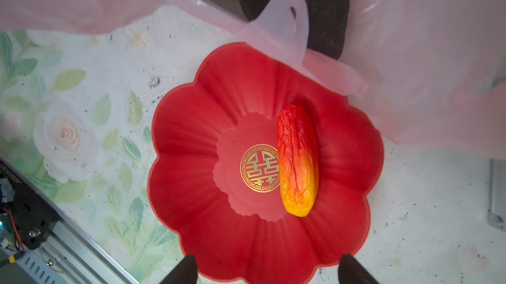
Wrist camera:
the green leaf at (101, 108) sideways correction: Left by 9.2 in.
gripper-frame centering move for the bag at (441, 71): Right by 7.9 in, up by 2.8 in.
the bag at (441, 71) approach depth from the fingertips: 6.7 in.
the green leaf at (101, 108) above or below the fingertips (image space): Above.
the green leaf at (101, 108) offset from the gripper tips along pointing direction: 8.4 in.
